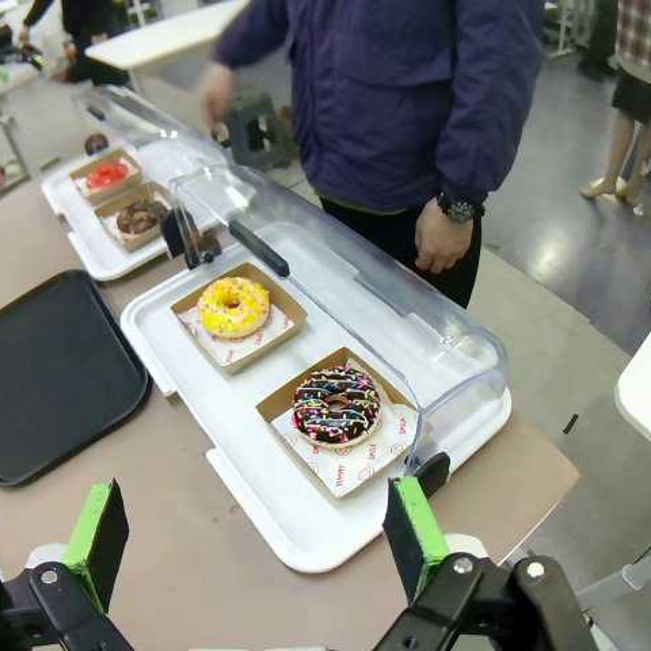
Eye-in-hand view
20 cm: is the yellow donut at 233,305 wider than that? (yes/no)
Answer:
no
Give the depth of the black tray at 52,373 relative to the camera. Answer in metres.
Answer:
around 0.644 m
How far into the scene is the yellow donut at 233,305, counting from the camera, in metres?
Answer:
around 0.642 m
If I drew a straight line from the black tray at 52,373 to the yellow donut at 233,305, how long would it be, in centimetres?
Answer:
around 28.0 cm
